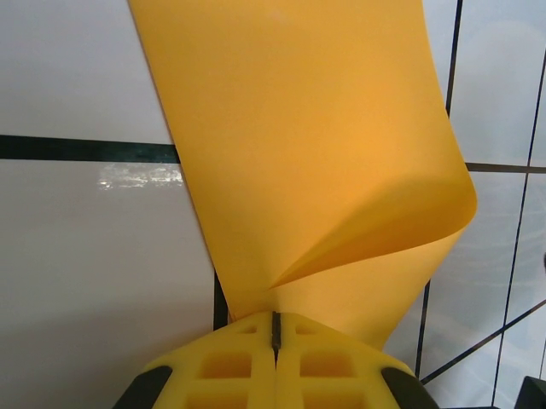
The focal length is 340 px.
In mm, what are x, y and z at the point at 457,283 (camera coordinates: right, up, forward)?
(91, -38, 163)

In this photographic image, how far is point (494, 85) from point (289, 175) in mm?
127

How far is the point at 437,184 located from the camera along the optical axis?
0.464 feet

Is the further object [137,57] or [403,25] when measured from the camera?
[403,25]

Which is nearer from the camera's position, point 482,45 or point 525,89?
point 482,45

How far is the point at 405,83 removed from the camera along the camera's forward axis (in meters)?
0.12

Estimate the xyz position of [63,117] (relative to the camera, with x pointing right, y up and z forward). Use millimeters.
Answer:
(-38, 16, 60)

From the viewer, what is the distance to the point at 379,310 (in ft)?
0.43

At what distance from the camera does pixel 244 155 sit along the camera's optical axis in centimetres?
8.3

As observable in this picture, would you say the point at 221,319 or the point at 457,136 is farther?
the point at 457,136

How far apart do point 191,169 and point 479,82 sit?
139mm

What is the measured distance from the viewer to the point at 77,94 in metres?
0.06

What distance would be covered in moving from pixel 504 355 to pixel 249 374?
0.23 metres

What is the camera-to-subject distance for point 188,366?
65 millimetres

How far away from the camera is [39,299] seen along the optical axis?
62mm

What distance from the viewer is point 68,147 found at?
0.202 feet

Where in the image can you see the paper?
(299,145)
